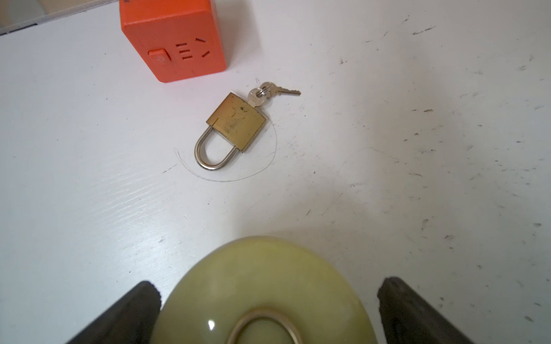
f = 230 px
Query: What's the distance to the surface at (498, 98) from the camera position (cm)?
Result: About 20.2 centimeters.
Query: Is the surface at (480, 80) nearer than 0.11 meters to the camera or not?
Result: no
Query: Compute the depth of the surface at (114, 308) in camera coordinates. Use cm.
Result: Looks like 7.4 centimeters.
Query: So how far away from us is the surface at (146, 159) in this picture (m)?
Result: Maybe 0.171 meters.
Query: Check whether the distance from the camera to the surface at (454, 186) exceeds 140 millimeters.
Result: yes
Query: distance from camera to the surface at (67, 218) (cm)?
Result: Approximately 15.9 centimeters.
